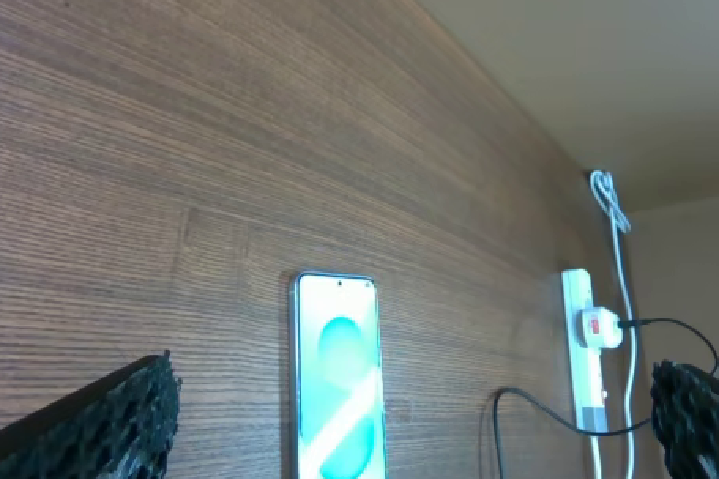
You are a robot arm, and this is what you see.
To center on the phone at [338, 432], the arm must translate left.
By my estimate, the phone at [338, 432] is 29.2 cm from the camera.
To face the phone at [338, 432] head-on, the arm should shift in its camera frame down.
